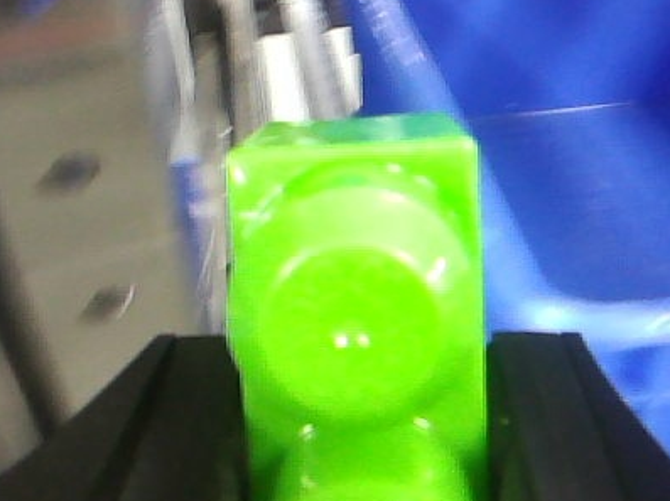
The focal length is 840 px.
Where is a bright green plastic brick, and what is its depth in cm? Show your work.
Pixel: (356, 280)
Edges: (237, 358), (483, 353)
Span in the image = √((483 − 237)² + (358 − 353)²) = 246 px
Real span ≈ 3.1 cm
Distance from the camera = focal length × real span ÷ span in the image = 840 × 3.1 ÷ 246 = 10.6 cm
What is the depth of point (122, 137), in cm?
22.9
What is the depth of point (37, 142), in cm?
22.3
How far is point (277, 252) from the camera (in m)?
0.100
